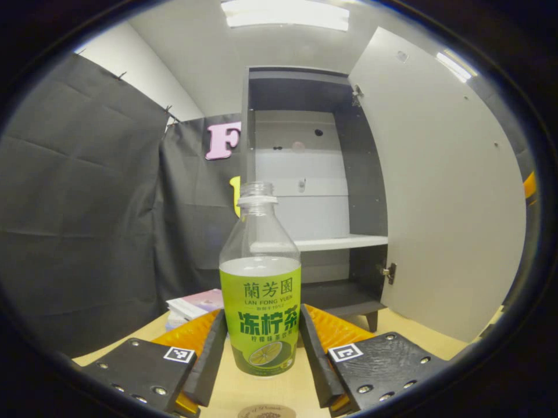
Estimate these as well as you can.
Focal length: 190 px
Prompt: Tell me how far into the scene point (167, 233) sits, measured from the camera.
1) 167.6 centimetres
2) 96.7 centimetres
3) 290.4 centimetres
Response: 2

Prompt: camera distance: point (286, 138) less than point (210, 319)?
1) Yes
2) No
Response: 2

Prompt: Depth estimate for point (367, 110), please.
1) 45.7 centimetres
2) 23.6 centimetres
Response: 1

Prompt: depth check: point (290, 151) beyond point (243, 137)?
1) Yes
2) No
Response: 1

